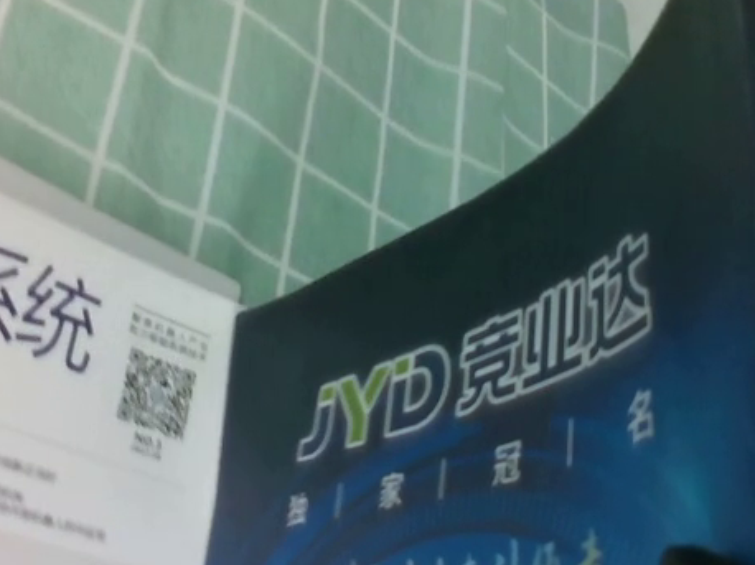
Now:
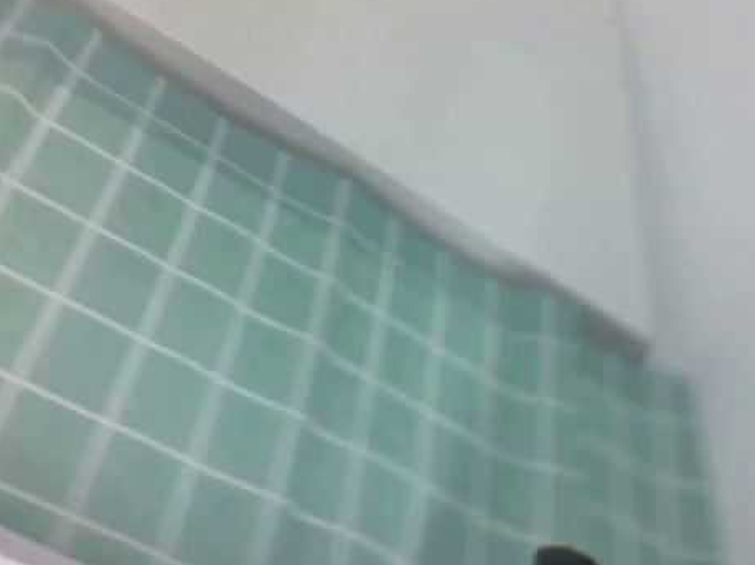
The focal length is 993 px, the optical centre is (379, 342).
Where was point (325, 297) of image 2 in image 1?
out of view
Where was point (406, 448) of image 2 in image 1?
[304, 20]
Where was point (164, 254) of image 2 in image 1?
out of view
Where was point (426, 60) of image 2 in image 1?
out of view
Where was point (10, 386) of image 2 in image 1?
out of view
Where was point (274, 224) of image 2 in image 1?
out of view
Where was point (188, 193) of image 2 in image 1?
out of view
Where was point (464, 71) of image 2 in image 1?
out of view
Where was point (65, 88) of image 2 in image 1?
out of view
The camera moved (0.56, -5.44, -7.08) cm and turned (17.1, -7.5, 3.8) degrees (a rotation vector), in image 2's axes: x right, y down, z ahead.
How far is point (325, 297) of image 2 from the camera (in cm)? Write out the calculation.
Match in image 1: out of view, so can't triangulate
Depth ~ 48.0 cm
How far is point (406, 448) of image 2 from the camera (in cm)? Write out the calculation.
Match in image 1: (304, 20)
Lens distortion: small
Corrected for the turn = (304, 20) rotated by (-17.1, 7.5, -3.8) degrees = (425, 329)
Shift in y = 329 - 448 = -119 px
Pixels from centre = 329 - 342 = -13 px
Depth = (focal length * move down - pixels from centre * move ahead) / shift = (993 * (-5.44) - (-13) * (-7.08)) / (-119) = (-5401.92 - 92.04) / (-119) = -5493.96 / (-119) = 46.2 cm
